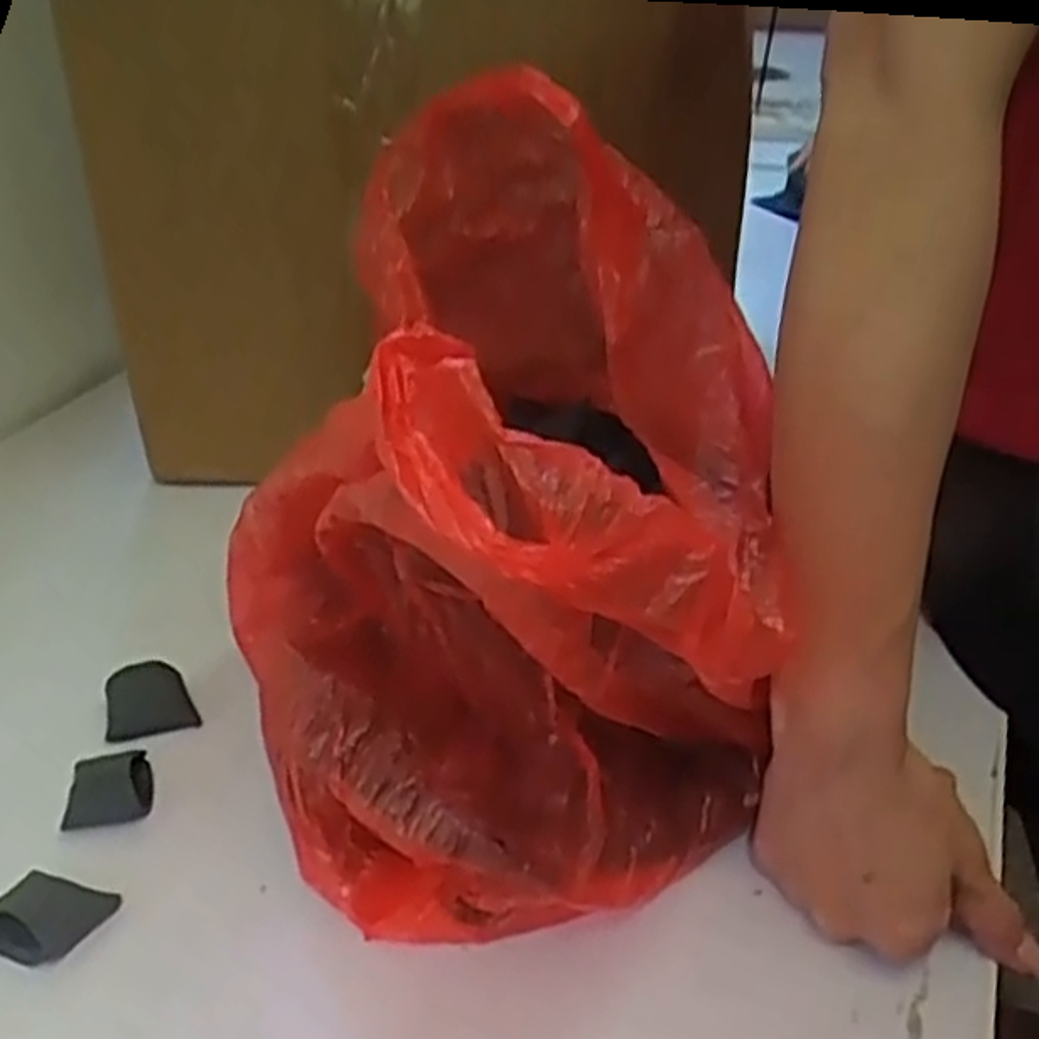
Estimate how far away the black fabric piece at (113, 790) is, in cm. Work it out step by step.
Edge pixels: (69, 790), (153, 790)
True size ≈ 3.8 cm
Size in pixels = 153 - 69 = 84 px
Focal length ≈ 1100 px
Distance from the camera = focal length · true size / size in pixels = 1100 · 3.8 / 84 = 49.8 cm
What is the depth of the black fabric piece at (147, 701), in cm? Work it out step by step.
Edge pixels: (106, 715), (201, 716)
True size ≈ 4.6 cm
Size in pixels = √((201 - 106)² + (716 - 715)²) = 95 px
Distance from the camera = focal length · true size / size in pixels = 1100 · 4.6 / 95 = 53.3 cm
